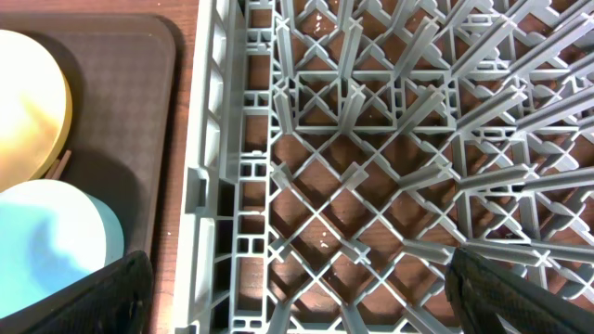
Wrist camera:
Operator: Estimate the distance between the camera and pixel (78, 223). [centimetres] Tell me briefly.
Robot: Close to 28.4 cm.
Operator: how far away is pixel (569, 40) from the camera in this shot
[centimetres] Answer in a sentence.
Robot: It's about 22.2 cm away.
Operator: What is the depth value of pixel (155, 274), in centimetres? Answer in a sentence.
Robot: It's 27.7 cm away.
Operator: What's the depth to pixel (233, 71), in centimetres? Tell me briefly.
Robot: Approximately 26.0 cm.
